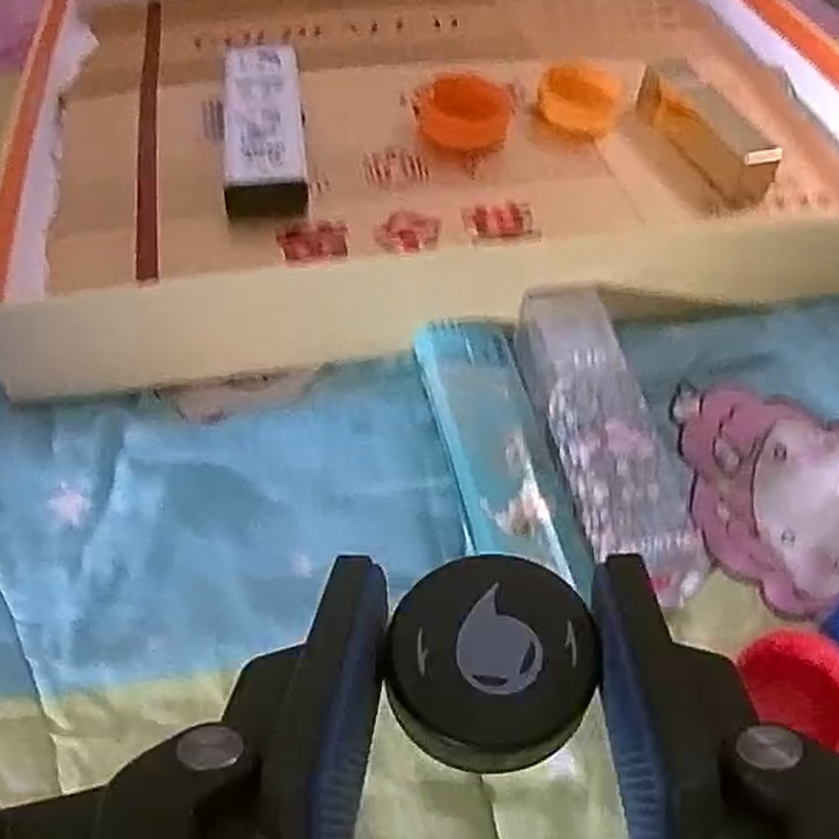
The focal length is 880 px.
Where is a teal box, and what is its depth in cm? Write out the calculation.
Location: (490, 443)
Edge pixels: (454, 479), (546, 447)
Apparent size = √((546 − 454)² + (479 − 447)²) = 97 px
Physical size ≈ 2.1 cm
Distance from the camera = focal length × physical size / apparent size = 880 × 2.1 / 97 = 19.1 cm
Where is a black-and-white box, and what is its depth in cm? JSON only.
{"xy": [265, 133], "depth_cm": 25.5}
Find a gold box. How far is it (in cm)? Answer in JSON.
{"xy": [711, 137], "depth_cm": 28.4}
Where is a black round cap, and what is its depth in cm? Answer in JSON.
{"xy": [493, 681], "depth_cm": 10.5}
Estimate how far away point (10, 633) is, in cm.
15.2
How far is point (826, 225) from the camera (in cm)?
23.2
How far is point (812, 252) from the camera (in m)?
0.238
